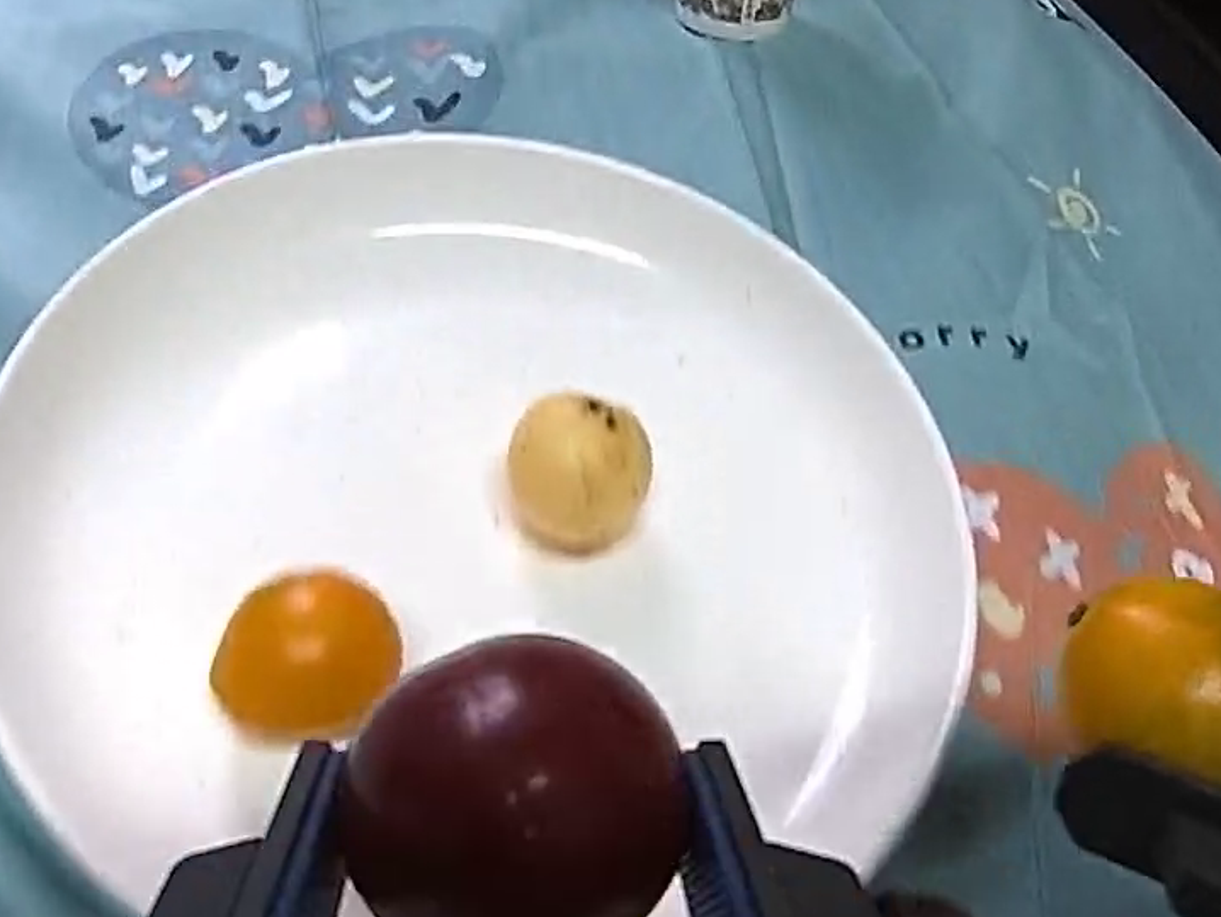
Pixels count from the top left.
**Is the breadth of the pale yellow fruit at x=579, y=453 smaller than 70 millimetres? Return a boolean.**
True

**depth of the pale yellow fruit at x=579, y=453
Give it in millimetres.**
Approx. 245 millimetres.

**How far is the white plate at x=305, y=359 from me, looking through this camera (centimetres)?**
Approx. 29.4 centimetres.

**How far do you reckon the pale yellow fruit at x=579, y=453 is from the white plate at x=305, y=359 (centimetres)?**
Approx. 9.4 centimetres.

